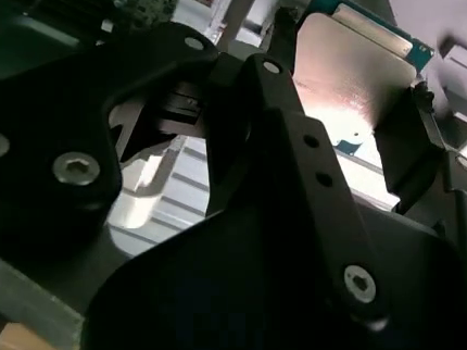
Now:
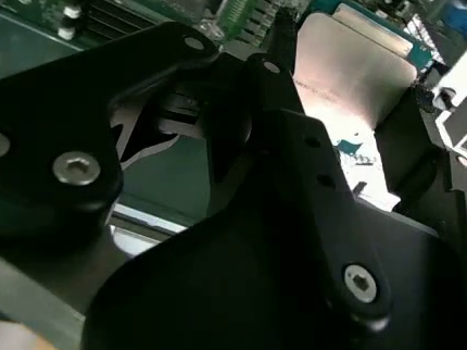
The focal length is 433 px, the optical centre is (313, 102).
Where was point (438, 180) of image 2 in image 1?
on the gripper
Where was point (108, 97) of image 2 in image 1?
on the gripper
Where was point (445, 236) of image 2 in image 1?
on the gripper
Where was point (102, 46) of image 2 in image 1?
on the gripper
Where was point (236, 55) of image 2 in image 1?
on the gripper
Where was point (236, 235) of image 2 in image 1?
on the gripper
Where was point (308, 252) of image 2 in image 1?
on the gripper
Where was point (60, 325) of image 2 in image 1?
on the gripper
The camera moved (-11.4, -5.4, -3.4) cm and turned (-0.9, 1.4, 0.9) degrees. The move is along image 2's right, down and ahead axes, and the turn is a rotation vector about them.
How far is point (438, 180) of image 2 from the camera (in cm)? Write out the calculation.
Same point in image 1: it moves with the camera, so can't triangulate
Depth by eye ≈ 11.3 cm
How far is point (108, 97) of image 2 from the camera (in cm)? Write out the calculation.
Same point in image 1: it moves with the camera, so can't triangulate
Depth by eye ≈ 7.9 cm
